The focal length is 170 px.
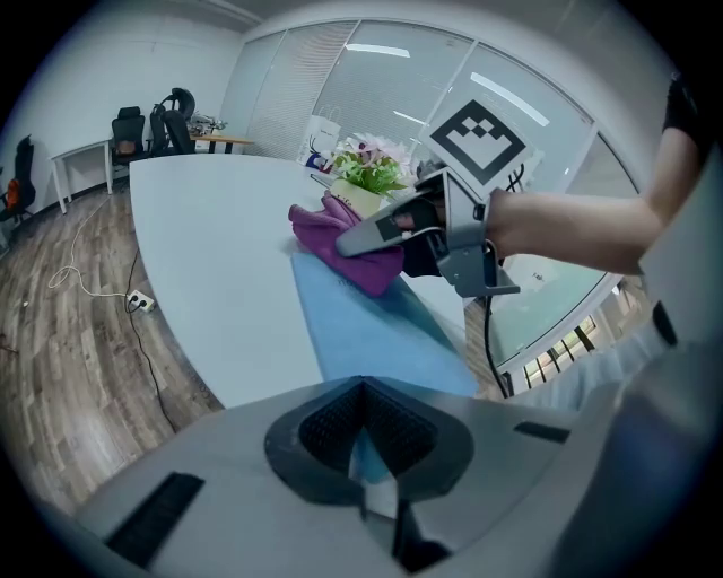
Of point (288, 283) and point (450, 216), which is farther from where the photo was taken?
point (288, 283)

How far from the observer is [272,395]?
0.090 m

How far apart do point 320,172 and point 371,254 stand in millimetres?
878

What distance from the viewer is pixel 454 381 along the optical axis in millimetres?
147

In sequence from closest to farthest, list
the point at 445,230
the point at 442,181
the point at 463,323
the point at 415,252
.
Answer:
1. the point at 442,181
2. the point at 445,230
3. the point at 415,252
4. the point at 463,323

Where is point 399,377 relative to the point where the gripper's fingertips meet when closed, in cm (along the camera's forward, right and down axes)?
(2.0, 2.2, 1.8)

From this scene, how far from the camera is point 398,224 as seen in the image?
137 mm

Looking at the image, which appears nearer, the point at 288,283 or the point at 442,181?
the point at 442,181

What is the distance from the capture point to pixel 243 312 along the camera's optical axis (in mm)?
120

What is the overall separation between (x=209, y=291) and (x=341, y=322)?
11.9cm

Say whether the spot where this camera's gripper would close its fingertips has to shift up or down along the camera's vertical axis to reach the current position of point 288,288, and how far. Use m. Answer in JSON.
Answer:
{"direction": "up", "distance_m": 0.056}

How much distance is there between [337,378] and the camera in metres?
0.112

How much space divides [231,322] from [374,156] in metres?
0.341

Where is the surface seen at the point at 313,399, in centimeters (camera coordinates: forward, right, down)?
(7.5, -2.4, 5.4)

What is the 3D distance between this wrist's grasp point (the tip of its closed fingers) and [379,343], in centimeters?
3.9

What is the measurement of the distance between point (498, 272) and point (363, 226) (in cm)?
13.7

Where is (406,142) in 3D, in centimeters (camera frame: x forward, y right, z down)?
(100.6, 32.4, -110.5)

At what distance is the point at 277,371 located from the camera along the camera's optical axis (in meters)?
0.101

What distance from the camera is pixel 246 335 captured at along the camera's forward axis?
108 millimetres

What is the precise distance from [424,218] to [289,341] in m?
0.145

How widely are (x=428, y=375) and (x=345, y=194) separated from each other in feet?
1.166

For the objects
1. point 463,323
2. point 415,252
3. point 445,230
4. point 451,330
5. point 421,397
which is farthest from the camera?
point 463,323

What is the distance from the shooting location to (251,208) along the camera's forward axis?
0.786 feet

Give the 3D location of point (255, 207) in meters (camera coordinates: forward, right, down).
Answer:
(0.249, -0.183, -0.146)

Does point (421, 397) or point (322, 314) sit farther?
point (322, 314)

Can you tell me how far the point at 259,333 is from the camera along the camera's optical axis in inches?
4.50

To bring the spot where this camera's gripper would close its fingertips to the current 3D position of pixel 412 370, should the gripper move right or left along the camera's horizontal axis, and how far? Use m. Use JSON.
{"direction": "right", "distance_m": 0.037}
